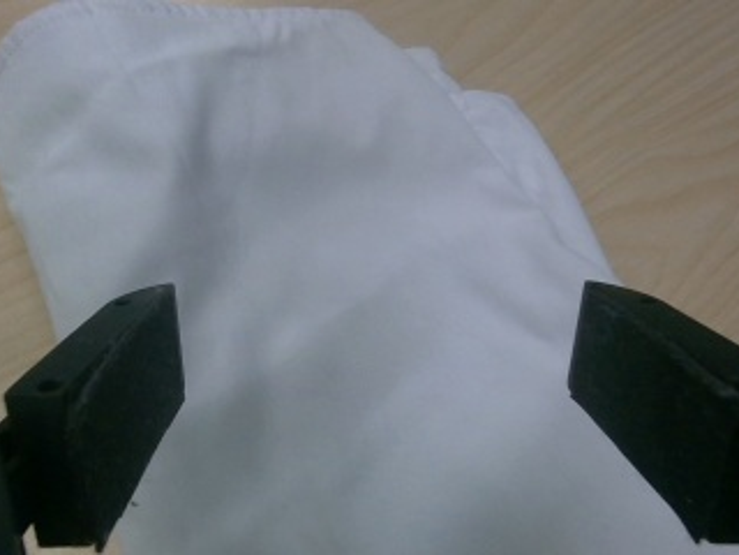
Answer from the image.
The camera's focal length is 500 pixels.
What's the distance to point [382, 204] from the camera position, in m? I'd say 0.166 m.
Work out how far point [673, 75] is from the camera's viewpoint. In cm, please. 24.1 cm, roughly.
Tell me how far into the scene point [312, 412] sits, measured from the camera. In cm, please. Estimated at 13.9 cm.
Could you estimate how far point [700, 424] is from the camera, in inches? It's 2.8 in away.
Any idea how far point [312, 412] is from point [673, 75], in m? approx 0.227 m
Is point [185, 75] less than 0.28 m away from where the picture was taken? yes
